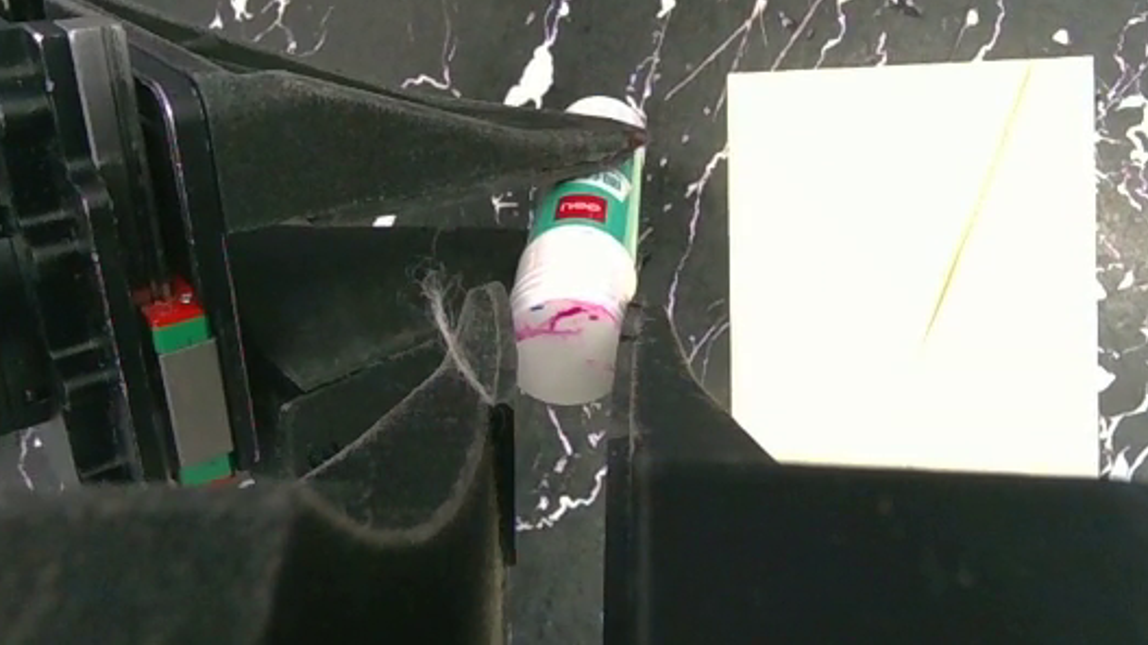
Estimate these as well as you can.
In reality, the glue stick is 0.7 in wide.
